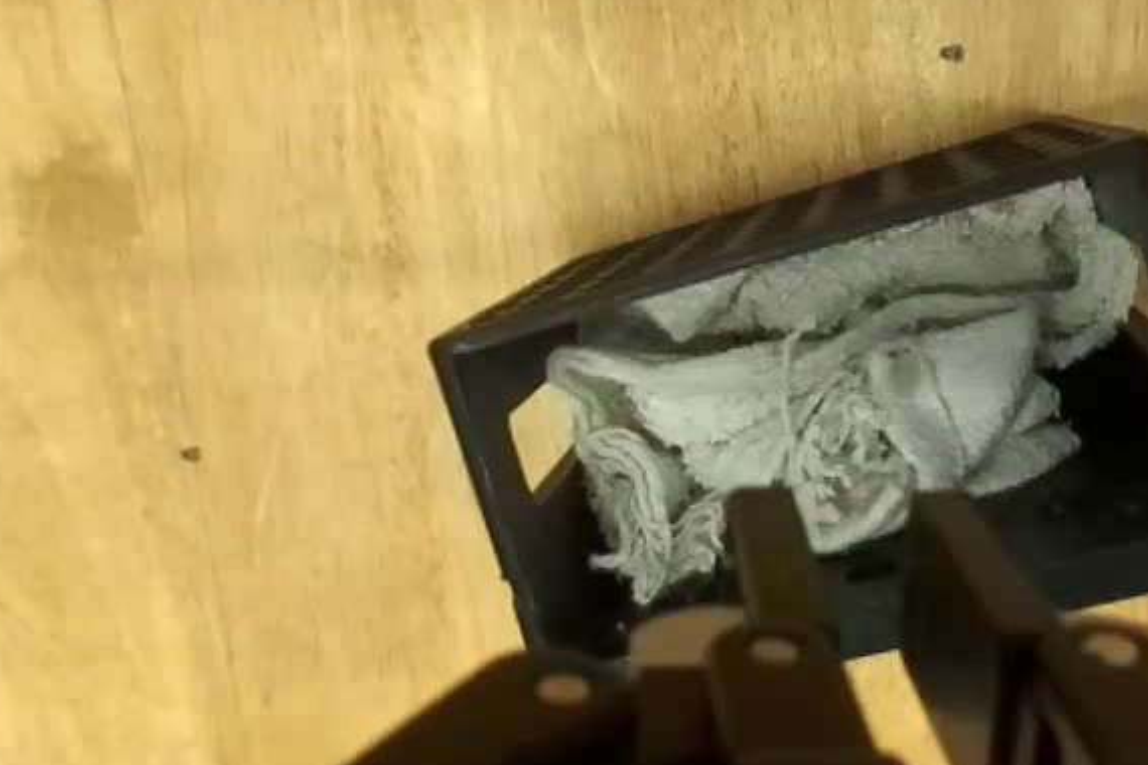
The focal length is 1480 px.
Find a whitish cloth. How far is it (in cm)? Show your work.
Pixel: (828, 379)
Endpoints: (583, 468), (1122, 318)
Span in the image = √((1122 - 583)² + (468 - 318)²) = 559 px
Actual span ≈ 11.7 cm
Distance from the camera = focal length × actual span / span in the image = 1480 × 11.7 / 559 = 31.0 cm
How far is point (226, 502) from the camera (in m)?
0.444
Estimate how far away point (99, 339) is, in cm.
44.1
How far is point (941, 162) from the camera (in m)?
0.339
